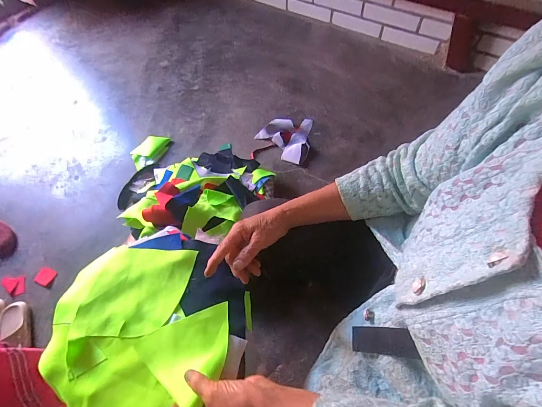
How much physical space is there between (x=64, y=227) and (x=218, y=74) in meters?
0.984

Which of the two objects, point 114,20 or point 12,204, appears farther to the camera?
point 114,20

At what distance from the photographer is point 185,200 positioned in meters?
0.895

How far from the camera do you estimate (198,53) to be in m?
1.602

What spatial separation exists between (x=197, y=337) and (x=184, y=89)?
1.274 metres

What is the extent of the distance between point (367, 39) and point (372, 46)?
62mm

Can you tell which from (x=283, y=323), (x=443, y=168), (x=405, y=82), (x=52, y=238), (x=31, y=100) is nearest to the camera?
(x=443, y=168)

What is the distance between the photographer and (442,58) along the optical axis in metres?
1.244

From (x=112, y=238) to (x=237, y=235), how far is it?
85.6cm

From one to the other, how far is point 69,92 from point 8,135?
339mm

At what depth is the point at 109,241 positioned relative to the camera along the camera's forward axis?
1.093 metres

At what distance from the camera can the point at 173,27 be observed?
5.676ft

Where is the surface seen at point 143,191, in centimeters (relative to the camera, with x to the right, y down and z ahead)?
(-47.1, -4.3, 108.4)

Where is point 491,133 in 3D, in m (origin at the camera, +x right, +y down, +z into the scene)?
(0.190, -0.060, 0.258)

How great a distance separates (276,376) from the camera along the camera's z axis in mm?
791

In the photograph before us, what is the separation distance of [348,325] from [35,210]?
1252mm

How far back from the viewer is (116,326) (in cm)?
45.8

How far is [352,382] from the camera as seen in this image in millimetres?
426

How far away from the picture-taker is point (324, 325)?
830 millimetres

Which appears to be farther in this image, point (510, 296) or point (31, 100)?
point (31, 100)

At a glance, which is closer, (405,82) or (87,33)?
(405,82)

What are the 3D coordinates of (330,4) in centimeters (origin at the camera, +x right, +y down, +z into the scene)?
(32.3, -108.8, 163.6)

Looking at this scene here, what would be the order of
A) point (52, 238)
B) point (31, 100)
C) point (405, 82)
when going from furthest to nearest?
point (31, 100) → point (405, 82) → point (52, 238)
